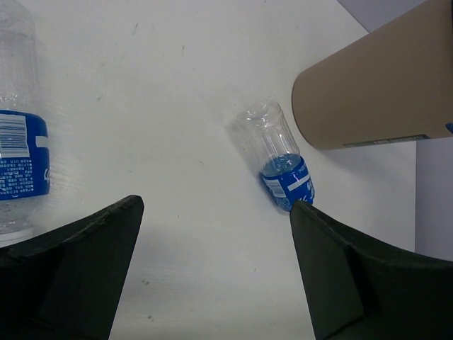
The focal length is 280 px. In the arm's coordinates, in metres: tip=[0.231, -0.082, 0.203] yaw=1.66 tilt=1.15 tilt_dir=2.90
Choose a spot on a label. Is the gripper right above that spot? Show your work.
Label: at (24, 146)
Spot straight below the gripper: (116, 208)
Gap right in the image: about -0.088 m
Gap up in the image: about 0.044 m
Image right, in the arm's axes = (cos(yaw), sin(yaw)) = (cos(1.66), sin(1.66)) = (-0.089, 0.996)
Image up, in the arm's axes = (-sin(yaw), cos(yaw)) = (-0.996, -0.089)
Move = gap right * image right + gap up * image up = -0.088 * (-0.089, 0.996) + 0.044 * (-0.996, -0.089) = (-0.036, -0.092) m
New position = tip + move = (0.231, -0.082) + (-0.036, -0.092) = (0.195, -0.174) m
Length of the move = sqrt((-0.036)^2 + (-0.092)^2) = 0.099 m
Lined up (within 0.02 m)? 0.099 >= 0.02, so no
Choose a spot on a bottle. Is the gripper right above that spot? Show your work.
Bottle: at (280, 166)
Spot straight below the gripper: (116, 208)
Gap right in the image: about 0.198 m
Gap up in the image: about 0.062 m
Image right, in the arm's axes = (cos(yaw), sin(yaw)) = (cos(1.66), sin(1.66)) = (-0.089, 0.996)
Image up, in the arm's axes = (-sin(yaw), cos(yaw)) = (-0.996, -0.089)
Move = gap right * image right + gap up * image up = 0.198 * (-0.089, 0.996) + 0.062 * (-0.996, -0.089) = (-0.079, 0.192) m
New position = tip + move = (0.231, -0.082) + (-0.079, 0.192) = (0.152, 0.110) m
Length of the move = sqrt((-0.079)^2 + 0.192^2) = 0.208 m
Lined up (within 0.02 m)? 0.208 >= 0.02, so no
